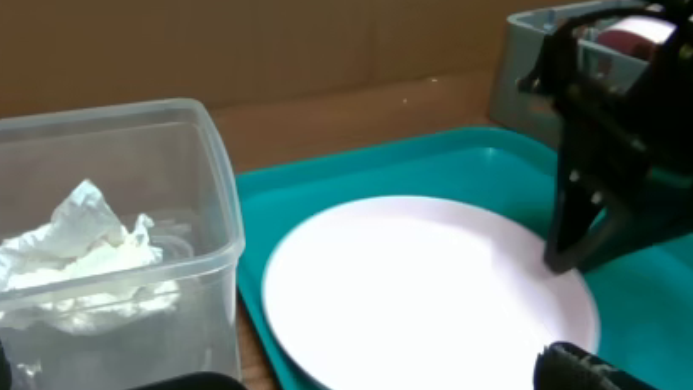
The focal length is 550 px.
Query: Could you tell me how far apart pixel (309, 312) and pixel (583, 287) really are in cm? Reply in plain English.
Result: 16.5 centimeters
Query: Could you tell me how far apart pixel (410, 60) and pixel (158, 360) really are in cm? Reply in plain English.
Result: 52.0 centimeters
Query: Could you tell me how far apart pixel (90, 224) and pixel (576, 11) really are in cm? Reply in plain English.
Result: 53.9 centimeters
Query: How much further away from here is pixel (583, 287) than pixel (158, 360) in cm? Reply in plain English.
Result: Approximately 11.5 centimeters.
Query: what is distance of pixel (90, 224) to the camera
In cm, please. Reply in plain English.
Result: It's about 28.4 centimeters away.
